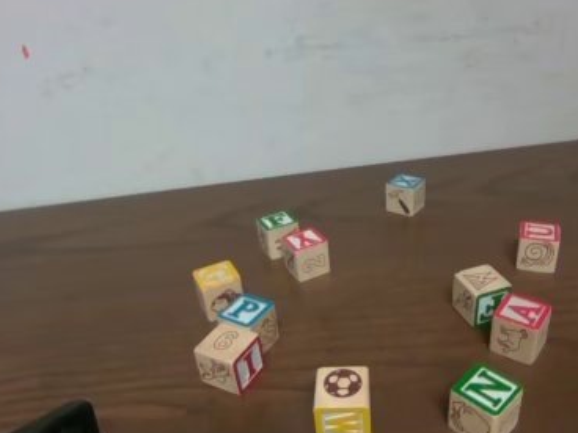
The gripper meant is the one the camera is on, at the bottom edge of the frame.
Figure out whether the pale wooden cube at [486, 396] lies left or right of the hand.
right
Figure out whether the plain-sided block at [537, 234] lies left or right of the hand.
right
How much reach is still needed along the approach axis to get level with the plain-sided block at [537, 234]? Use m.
0.299
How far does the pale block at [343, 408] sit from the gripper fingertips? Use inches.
7.1
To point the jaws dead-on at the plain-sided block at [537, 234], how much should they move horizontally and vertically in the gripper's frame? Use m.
right by 0.156 and down by 0.095
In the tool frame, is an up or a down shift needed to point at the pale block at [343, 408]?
down
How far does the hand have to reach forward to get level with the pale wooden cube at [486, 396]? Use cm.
13.8
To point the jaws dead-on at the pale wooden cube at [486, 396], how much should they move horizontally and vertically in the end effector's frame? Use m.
right by 0.077 and down by 0.116
